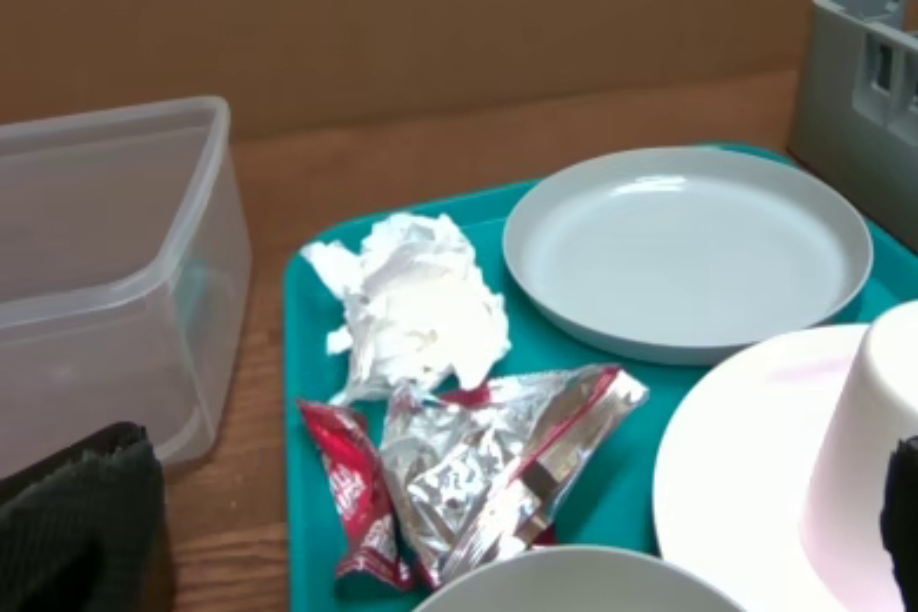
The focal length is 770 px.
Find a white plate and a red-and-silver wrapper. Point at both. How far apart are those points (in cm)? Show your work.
White plate: at (688, 250), depth ≈ 41.9 cm
Red-and-silver wrapper: at (488, 448), depth ≈ 27.5 cm
Gap across the image ≈ 11.9 cm
Depth gap = 41.9 − 27.5 = 14.4 cm
Total distance = √(gap across the image² + depth gap²) = √(11.9² + 14.4²) = 18.7 cm
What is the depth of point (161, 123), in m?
0.40
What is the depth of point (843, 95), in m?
0.46
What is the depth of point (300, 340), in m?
0.37
